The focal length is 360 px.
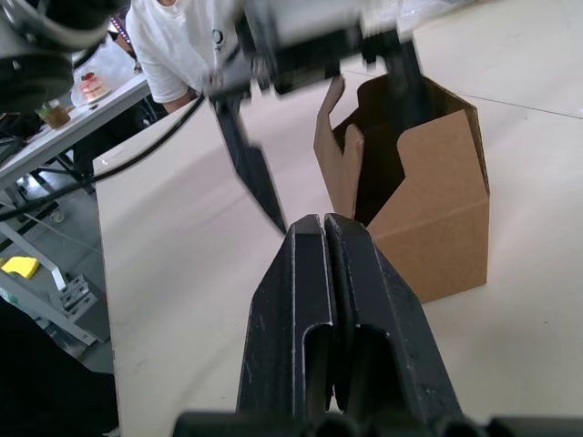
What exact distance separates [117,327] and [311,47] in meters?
0.29

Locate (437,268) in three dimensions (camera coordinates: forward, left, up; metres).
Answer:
(0.175, -0.074, -0.026)

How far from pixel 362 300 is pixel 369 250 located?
0.01 meters

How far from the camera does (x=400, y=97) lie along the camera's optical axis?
165 mm

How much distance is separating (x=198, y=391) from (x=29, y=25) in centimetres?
24.6

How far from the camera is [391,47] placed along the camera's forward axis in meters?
0.15

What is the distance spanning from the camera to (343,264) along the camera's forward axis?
70 millimetres

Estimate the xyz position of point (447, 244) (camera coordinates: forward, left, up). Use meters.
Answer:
(0.167, -0.076, -0.014)

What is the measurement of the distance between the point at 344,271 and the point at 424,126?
3.95 inches

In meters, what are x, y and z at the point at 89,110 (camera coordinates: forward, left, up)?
(1.104, 0.624, 0.329)

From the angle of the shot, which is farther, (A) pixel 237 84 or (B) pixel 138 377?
(B) pixel 138 377

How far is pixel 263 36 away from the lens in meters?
0.13

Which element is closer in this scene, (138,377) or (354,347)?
(354,347)

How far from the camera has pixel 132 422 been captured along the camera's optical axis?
0.23 metres

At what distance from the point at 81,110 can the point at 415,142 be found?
126.0 cm

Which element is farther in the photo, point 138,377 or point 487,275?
point 138,377

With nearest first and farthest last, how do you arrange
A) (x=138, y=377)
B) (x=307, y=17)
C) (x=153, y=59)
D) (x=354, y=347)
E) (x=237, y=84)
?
(x=354, y=347) < (x=307, y=17) < (x=237, y=84) < (x=138, y=377) < (x=153, y=59)

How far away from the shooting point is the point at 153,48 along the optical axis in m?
1.00

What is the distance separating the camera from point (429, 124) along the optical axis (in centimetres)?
14.4

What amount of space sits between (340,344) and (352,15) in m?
0.11

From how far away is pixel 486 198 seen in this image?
153mm

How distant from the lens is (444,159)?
0.15 m

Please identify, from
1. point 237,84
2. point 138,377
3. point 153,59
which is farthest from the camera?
point 153,59
